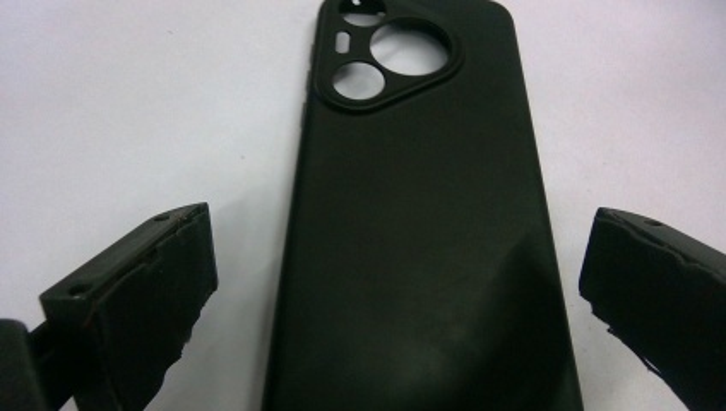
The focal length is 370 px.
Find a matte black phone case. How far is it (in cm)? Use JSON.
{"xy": [422, 321], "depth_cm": 9.6}
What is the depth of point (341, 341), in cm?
9.4
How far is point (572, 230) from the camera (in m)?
0.119
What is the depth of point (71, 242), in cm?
11.2
